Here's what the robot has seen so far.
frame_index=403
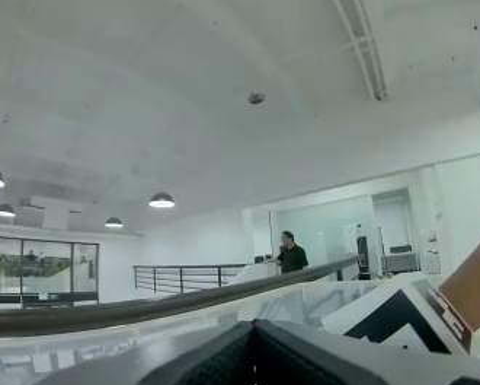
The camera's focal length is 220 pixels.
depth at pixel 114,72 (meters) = 2.7
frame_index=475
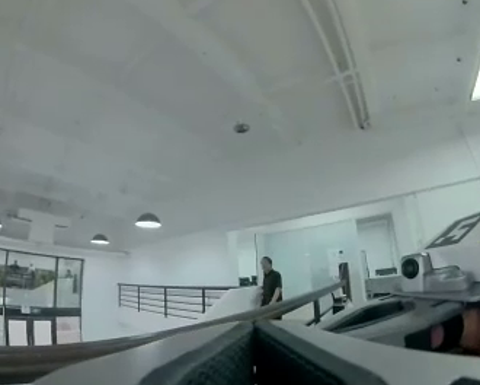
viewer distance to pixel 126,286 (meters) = 6.2
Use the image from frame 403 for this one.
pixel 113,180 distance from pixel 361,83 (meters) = 6.0
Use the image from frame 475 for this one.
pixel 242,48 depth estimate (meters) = 2.3
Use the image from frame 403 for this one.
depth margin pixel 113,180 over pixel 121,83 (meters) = 2.6
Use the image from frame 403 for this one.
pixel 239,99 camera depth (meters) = 3.5
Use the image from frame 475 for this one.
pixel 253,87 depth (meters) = 2.9
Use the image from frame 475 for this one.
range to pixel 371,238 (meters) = 6.0
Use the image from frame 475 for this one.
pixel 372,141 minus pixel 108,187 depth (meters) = -1.9
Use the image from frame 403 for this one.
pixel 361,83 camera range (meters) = 3.1
